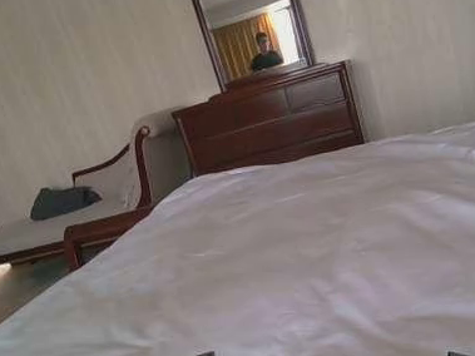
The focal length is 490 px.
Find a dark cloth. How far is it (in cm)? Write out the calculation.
Pixel: (54, 202)
Edges: (31, 207), (92, 190)
Apparent size = sqrt((92 - 31)^2 + (207 - 190)^2) = 63 px
Actual size: about 44.7 cm
Distance from the camera = focal length * actual size / apparent size = 490 * 44.7 / 63 = 347.7 cm
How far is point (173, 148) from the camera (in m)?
3.377
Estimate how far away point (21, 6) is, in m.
3.505
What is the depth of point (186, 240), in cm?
104.8
